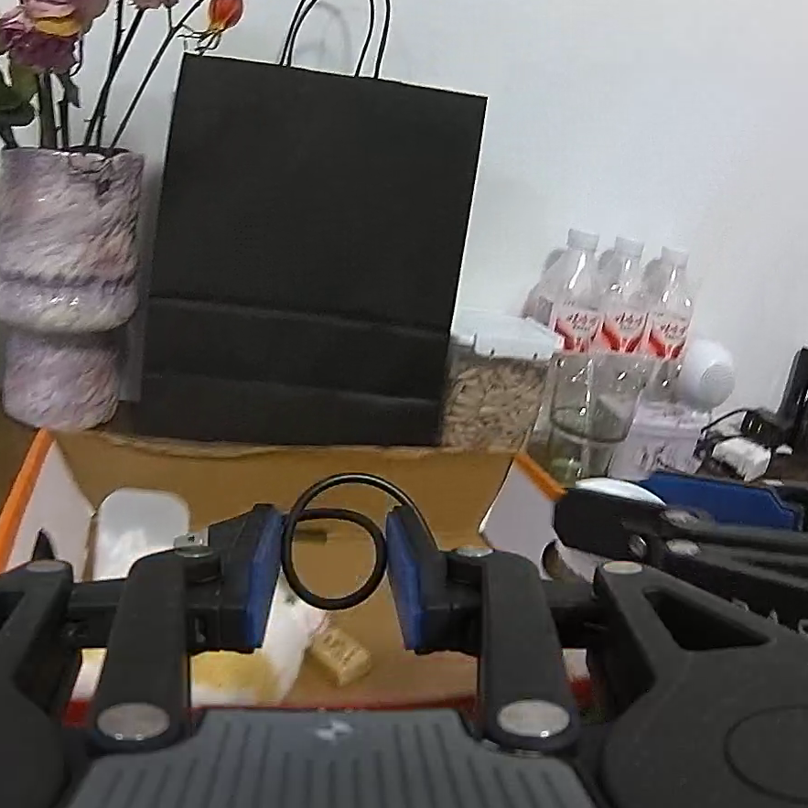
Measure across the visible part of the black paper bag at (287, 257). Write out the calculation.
True span ≈ 24.9 cm
Opposite edges: (156, 241), (457, 279)
Span in pixels = √((457 − 156)² + (279 − 241)²) = 303 px
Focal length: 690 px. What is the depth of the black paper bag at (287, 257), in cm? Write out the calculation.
Depth = focal length × true span / span in pixels = 690 × 24.9 / 303 = 56.7 cm
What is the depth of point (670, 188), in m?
0.691
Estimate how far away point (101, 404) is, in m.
0.583
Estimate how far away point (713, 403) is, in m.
0.704
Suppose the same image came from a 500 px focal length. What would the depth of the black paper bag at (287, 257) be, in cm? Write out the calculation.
Depth = focal length × true span / span in pixels = 500 × 24.9 / 303 = 41.1 cm
